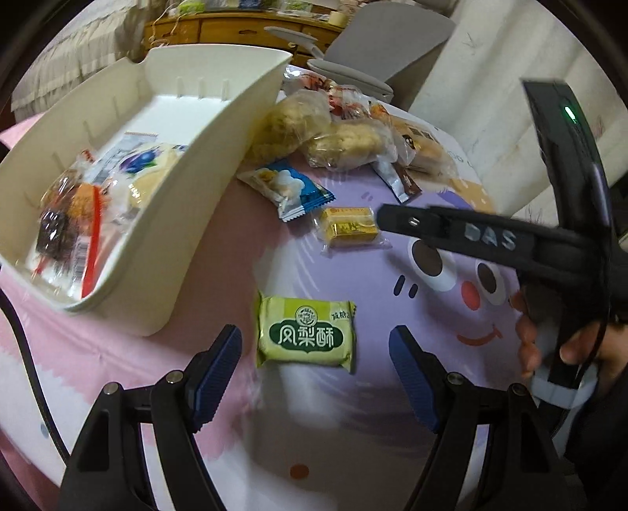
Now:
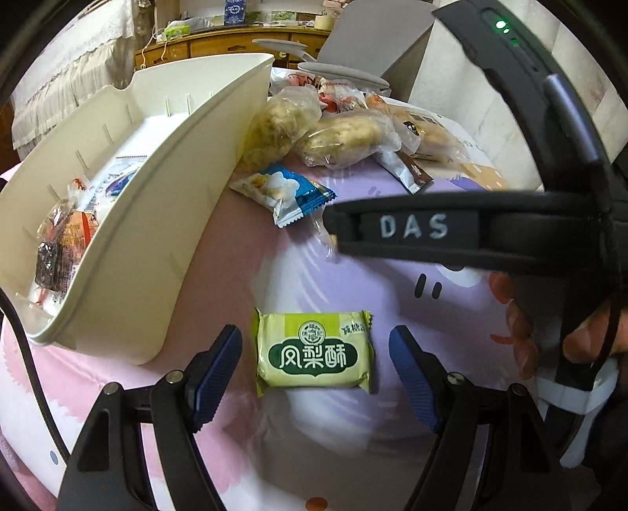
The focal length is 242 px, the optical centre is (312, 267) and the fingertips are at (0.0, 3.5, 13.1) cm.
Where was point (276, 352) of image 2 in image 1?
[276, 329]
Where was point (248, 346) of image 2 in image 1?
[248, 323]
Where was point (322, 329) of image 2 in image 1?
[315, 314]
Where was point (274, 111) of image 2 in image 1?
[288, 113]
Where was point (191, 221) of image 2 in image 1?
[205, 206]
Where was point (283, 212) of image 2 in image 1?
[288, 208]
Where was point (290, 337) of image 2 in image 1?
[288, 318]
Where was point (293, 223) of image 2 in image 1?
[295, 219]
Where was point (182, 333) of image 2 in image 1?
[188, 308]
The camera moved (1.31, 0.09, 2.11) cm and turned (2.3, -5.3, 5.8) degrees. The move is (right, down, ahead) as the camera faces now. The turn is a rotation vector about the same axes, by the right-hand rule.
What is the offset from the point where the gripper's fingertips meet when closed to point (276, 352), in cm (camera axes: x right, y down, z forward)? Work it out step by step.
In image 1: (276, 329)
Lens distortion: small
Corrected for the turn = (276, 329) rotated by (-2.3, 5.3, -5.8) degrees = (305, 341)
Shift in x = 305 - 276 = 29 px
Pixels from centre = 305 - 312 = -7 px
Depth = (focal length * move right - pixels from centre * move ahead) / shift = (242 * 1.31 - (-7) * 2.11) / 29 = (317.02 - (-14.77)) / 29 = 331.79 / 29 = 11.4 cm
Right of the camera ~ -1.8 cm
Down from the camera ~ 4.2 cm
From the fingertips = (right, down, depth) - fingertips = (-1.8, 4.2, 11.4) - (0.0, 3.5, 13.1) = (-1.8, 0.7, -1.7) cm
Between the fingers? yes
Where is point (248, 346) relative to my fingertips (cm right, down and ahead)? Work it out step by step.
In image 1: (248, 323)
Lens distortion: small
Corrected for the turn = (248, 323) rotated by (-2.3, 5.3, -5.8) degrees = (277, 337)
Shift in x = 277 - 248 = 29 px
Pixels from centre = 277 - 312 = -35 px
Depth = (focal length * move right - pixels from centre * move ahead) / shift = (242 * 1.31 - (-35) * 2.11) / 29 = (317.02 - (-73.85)) / 29 = 390.87 / 29 = 13.5 cm
Right of the camera ~ -3.8 cm
Down from the camera ~ 4.7 cm
From the fingertips = (right, down, depth) - fingertips = (-3.8, 4.7, 13.5) - (0.0, 3.5, 13.1) = (-3.8, 1.2, 0.4) cm
Between the fingers? maybe
